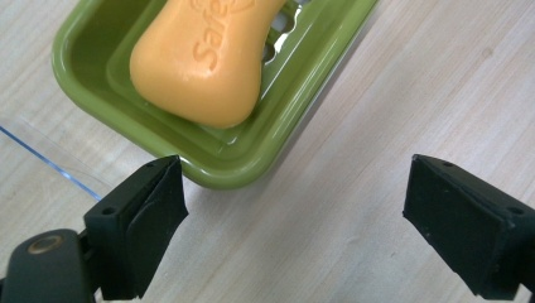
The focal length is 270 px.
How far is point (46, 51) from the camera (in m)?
0.132
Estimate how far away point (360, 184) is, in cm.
14.3
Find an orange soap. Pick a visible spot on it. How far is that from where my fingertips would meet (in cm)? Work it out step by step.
Where the fingertips would meet: at (291, 169), depth ≈ 11.4 cm
Orange soap: at (196, 59), depth ≈ 9.7 cm
Forward = object depth - fingertip depth = 9.7 - 11.4 = -1.7 cm
Right of the fingertips ≈ -3.5 cm
Down from the fingertips ≈ -4.0 cm
Distance = sqrt(forward^2 + right^2 + down^2) = sqrt((-1.7)^2 + (-3.5)^2 + (-4.0)^2) = 5.6 cm
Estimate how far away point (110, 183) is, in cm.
13.3
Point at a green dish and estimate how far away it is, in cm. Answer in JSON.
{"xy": [227, 155], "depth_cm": 12.1}
